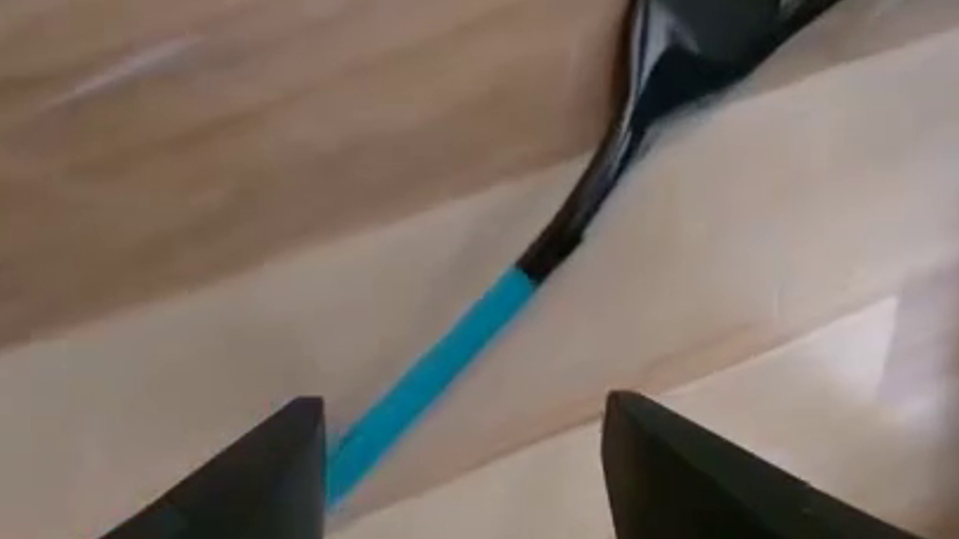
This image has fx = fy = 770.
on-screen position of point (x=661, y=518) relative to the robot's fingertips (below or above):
Below.
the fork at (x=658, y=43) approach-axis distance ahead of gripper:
0.015 meters.
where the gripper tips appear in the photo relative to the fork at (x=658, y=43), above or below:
Below.
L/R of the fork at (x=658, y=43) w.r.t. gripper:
Right.
